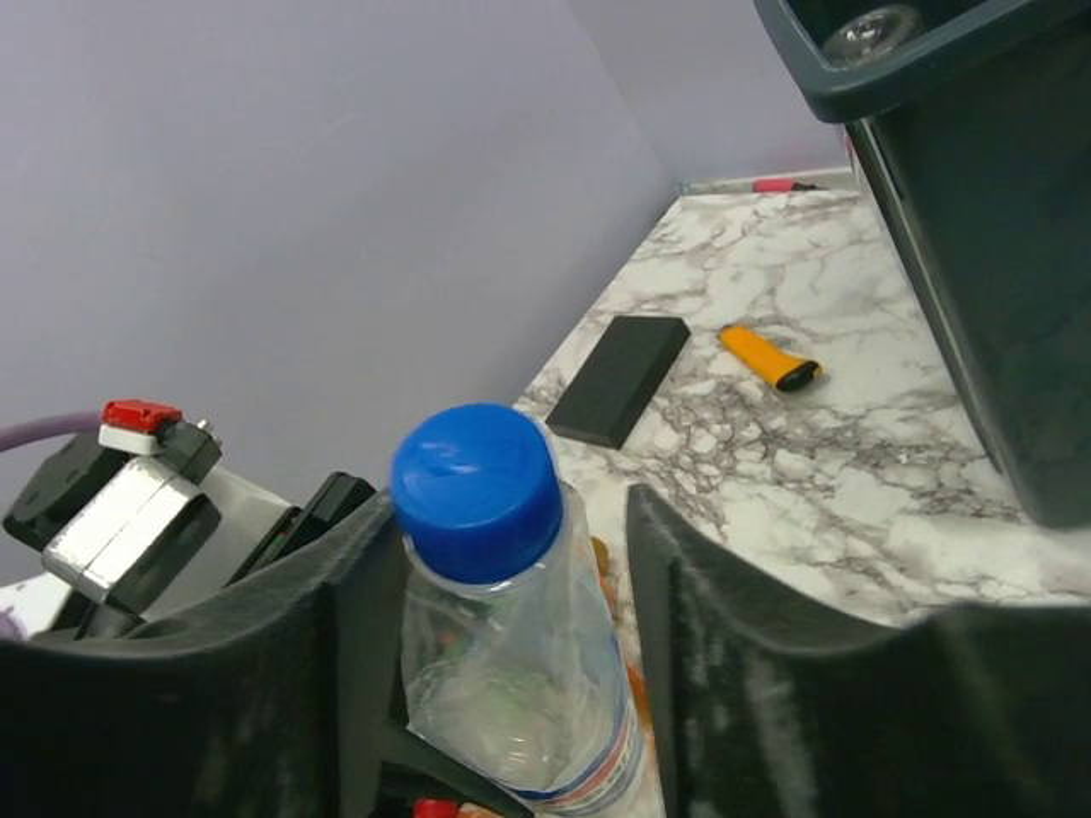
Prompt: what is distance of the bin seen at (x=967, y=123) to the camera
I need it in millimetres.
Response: 215 mm.

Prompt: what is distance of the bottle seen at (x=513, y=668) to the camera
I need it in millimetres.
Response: 143 mm.

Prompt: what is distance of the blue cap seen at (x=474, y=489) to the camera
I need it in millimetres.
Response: 115 mm.

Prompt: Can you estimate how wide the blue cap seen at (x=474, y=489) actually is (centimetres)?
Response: 2.8 cm.

